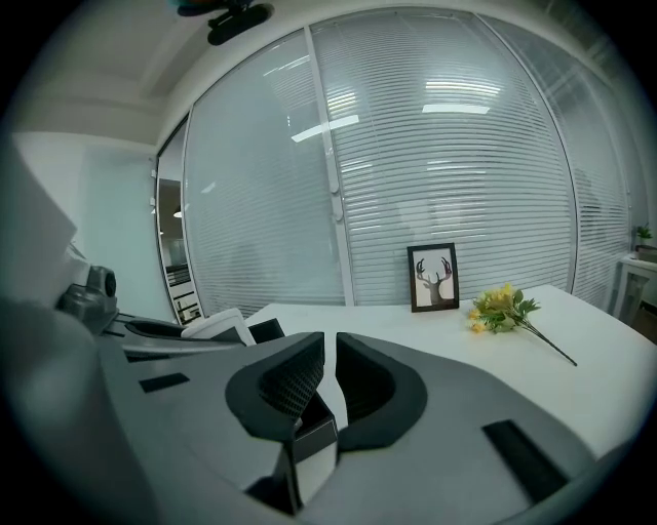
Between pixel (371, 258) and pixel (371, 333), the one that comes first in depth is pixel (371, 333).
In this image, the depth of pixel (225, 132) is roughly 663 mm.
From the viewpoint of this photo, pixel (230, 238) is 744 mm away.
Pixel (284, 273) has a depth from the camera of 661 mm.
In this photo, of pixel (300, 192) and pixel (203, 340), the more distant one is pixel (300, 192).
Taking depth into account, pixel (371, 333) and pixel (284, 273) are 431 mm apart.
